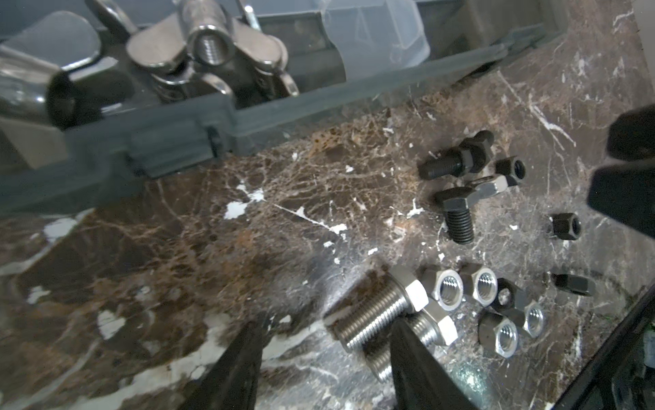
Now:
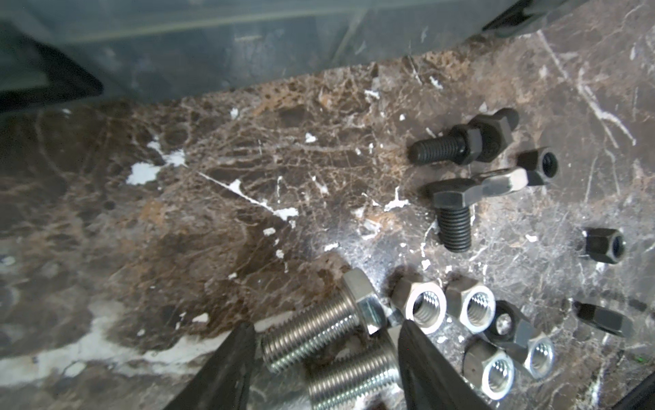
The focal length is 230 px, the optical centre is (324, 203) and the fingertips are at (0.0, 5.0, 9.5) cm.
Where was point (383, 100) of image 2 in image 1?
[396, 133]
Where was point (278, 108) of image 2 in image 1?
[324, 149]
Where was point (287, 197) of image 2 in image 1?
[337, 216]
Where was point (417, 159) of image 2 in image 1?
[427, 176]
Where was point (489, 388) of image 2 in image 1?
[501, 349]
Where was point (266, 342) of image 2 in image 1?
[338, 332]
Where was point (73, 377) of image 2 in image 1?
[196, 378]
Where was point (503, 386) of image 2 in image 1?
[511, 346]
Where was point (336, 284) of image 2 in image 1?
[379, 280]
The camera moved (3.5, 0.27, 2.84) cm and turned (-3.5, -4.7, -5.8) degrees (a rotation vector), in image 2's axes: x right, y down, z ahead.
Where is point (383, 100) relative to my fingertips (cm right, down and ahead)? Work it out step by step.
In image 1: (396, 133)
Lens distortion: small
With the camera's turn undone = (396, 133) rotated by (3.5, 4.7, 5.8) degrees = (427, 124)
Shift in x = 427 - 383 = 44 px
Pixels from centre = 427 - 324 = 103 px
Depth = (focal length × move right - pixels from centre × move ahead) / shift = (230 × 3.5 - 103 × 2.84) / 44 = (805 - 292.52) / 44 = 512.48 / 44 = 11.6 cm
Right of the camera ≈ 3.0 cm
Down from the camera ≈ -4.9 cm
From the fingertips = (right, down, depth) - fingertips = (3.0, -4.9, 11.6) - (0.0, 5.0, 9.5) = (3.0, -9.9, 2.1) cm
If I closed now, would that point be between the fingertips? no
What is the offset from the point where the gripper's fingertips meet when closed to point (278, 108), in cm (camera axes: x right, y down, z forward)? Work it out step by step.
In image 1: (324, 149)
Lens distortion: small
With the camera's turn undone = (324, 149) rotated by (3.5, 4.7, 5.8) degrees = (349, 135)
Shift in x = 349 - 278 = 71 px
Pixels from centre = 349 - 324 = 25 px
Depth = (focal length × move right - pixels from centre × move ahead) / shift = (230 × 3.5 - 25 × 2.84) / 71 = (805 - 71) / 71 = 734 / 71 = 10.3 cm
Right of the camera ≈ -2.1 cm
Down from the camera ≈ -4.0 cm
From the fingertips = (right, down, depth) - fingertips = (-2.1, -4.0, 10.3) - (0.0, 5.0, 9.5) = (-2.1, -9.0, 0.8) cm
If I closed now, would that point be between the fingertips? no
